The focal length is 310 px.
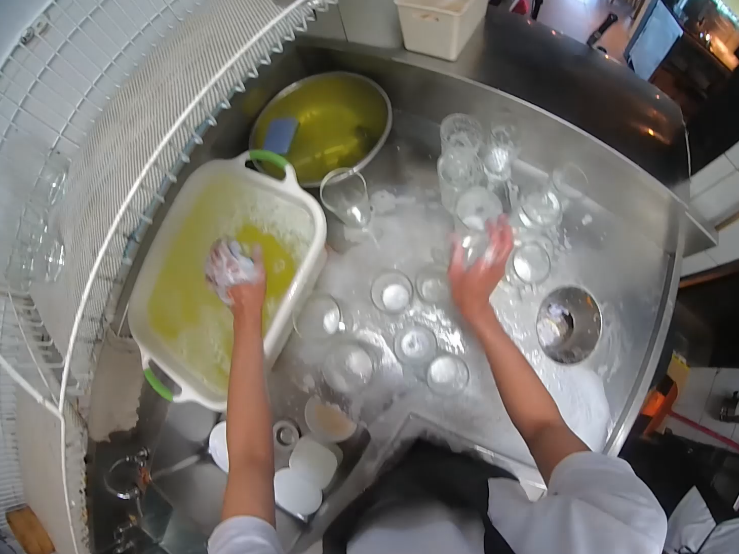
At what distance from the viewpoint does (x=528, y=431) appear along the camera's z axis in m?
0.38

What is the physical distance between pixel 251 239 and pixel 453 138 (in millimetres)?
468

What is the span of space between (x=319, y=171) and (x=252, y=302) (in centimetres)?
36.2

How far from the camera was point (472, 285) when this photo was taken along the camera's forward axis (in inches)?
17.17

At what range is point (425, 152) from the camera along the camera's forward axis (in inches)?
32.70

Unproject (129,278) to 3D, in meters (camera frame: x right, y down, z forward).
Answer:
(-0.543, 0.002, 0.551)

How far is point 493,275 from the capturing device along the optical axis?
438 millimetres

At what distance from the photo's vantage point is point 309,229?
1.780ft

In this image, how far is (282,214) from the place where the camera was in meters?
0.56

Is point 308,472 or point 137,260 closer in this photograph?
point 137,260

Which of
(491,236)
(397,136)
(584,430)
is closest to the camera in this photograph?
(491,236)

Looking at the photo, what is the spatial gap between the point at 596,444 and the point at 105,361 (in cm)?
120.2

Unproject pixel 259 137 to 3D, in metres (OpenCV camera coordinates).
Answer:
(-0.265, -0.333, 0.662)

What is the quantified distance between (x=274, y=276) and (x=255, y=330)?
107 millimetres

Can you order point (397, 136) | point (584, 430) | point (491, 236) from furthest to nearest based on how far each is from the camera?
1. point (397, 136)
2. point (584, 430)
3. point (491, 236)

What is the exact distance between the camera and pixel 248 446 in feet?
1.17

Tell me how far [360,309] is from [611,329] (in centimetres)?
60.0

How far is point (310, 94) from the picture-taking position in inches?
26.26

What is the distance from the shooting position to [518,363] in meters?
0.43

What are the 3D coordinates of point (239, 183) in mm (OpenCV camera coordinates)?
(-257, -185, 559)

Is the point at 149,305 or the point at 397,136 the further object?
the point at 397,136

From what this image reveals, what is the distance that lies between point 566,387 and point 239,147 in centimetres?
93.9

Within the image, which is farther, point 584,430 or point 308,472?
point 308,472
